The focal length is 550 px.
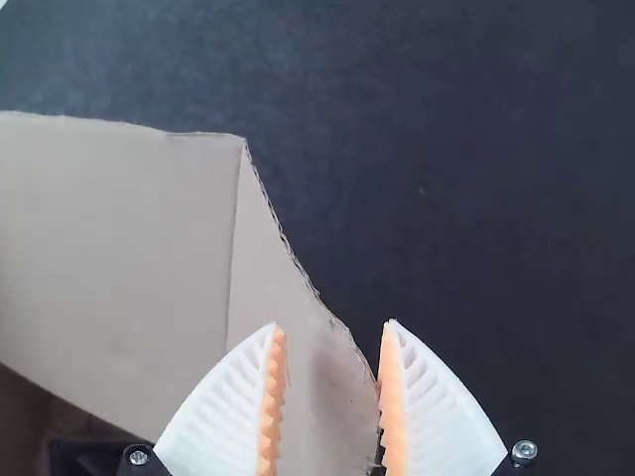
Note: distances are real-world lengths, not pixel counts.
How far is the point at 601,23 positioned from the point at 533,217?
0.196 metres

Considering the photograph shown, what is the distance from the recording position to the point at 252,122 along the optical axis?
0.364 m

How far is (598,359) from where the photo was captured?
0.268 meters

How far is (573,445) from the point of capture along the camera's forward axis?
0.254 meters

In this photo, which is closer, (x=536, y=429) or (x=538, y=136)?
(x=536, y=429)

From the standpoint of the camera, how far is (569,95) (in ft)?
1.081

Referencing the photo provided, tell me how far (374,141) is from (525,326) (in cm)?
14.9

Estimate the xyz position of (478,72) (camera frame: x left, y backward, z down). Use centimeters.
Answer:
(-10.6, -34.7, -12.3)

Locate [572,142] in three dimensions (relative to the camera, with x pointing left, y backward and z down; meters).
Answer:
(-0.162, -0.317, -0.070)

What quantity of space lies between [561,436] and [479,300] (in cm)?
9.3

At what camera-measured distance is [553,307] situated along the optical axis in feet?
0.931

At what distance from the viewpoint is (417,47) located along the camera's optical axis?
0.364m

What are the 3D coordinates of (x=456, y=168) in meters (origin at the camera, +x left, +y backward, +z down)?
(-0.081, -0.325, -0.050)

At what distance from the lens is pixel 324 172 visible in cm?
33.9

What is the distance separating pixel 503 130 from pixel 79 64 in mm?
367

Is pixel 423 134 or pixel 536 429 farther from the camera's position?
pixel 423 134

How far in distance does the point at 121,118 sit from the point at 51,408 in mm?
225

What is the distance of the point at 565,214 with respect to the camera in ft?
0.989

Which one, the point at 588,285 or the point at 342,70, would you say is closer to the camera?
the point at 588,285

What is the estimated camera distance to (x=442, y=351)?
0.288 m

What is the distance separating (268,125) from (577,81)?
22.2cm
